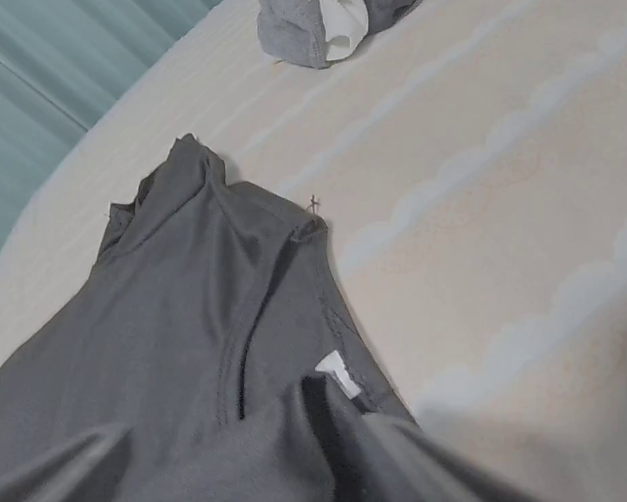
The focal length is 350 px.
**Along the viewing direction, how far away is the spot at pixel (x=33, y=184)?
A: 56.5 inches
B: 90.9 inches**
A

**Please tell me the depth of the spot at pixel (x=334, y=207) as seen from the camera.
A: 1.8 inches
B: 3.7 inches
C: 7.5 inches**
C

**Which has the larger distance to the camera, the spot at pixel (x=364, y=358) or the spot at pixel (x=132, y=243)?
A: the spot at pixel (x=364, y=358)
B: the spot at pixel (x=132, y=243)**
B

